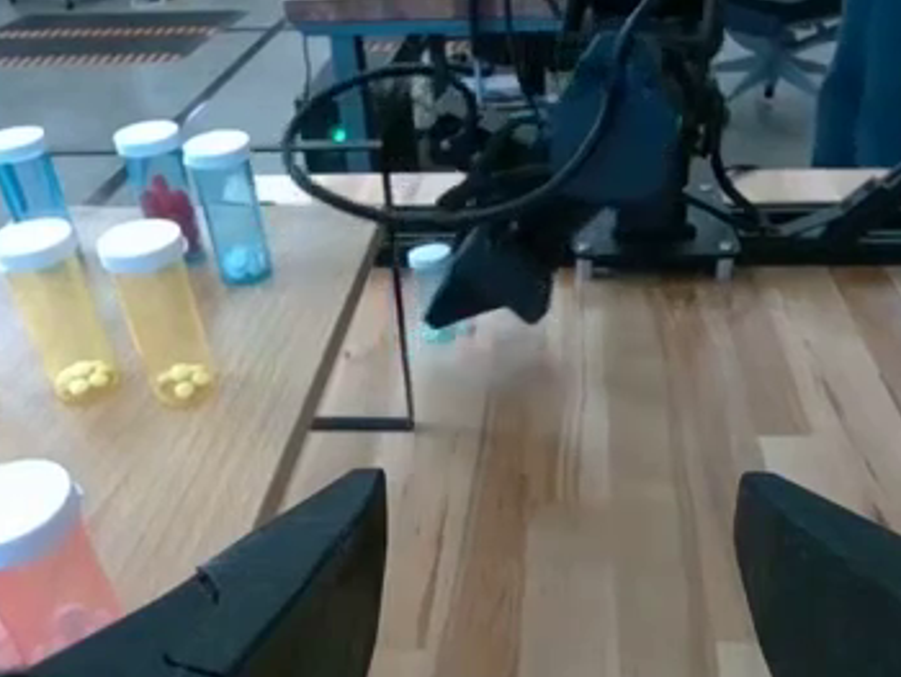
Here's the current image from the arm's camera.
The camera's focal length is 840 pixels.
### Robot, how far forward along the gripper's pointing direction is the yellow medicine bottle seen at column 29, row 245 from your fingertips?
a) 5.5 centimetres b) 8.0 centimetres c) 11.8 centimetres d) 17.2 centimetres
d) 17.2 centimetres

### can u tell if the yellow medicine bottle seen at column 29, row 245 is left or right of gripper
a) left b) right
a) left

